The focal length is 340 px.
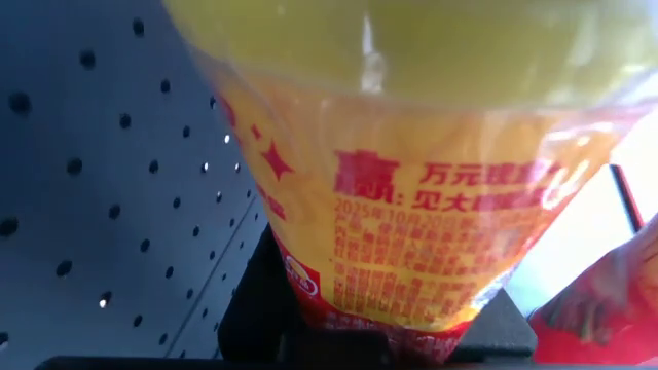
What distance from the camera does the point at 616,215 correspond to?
26.9cm

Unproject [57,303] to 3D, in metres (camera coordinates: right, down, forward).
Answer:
(-0.096, 0.041, 0.119)

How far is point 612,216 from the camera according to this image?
0.880ft

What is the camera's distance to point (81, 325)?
13.0 centimetres

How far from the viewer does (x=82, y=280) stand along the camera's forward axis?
0.126m

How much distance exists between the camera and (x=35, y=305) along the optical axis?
0.366 ft

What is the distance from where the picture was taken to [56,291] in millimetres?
117

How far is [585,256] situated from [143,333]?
11.48 inches

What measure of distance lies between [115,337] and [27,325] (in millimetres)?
44

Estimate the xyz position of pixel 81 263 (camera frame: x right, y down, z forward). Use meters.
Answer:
(-0.092, 0.028, 0.124)

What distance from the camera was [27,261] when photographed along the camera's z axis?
0.106 meters

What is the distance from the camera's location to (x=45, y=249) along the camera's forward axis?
0.363 feet

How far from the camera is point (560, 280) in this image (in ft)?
0.758

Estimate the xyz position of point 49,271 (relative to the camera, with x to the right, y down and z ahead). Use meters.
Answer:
(-0.095, 0.028, 0.113)
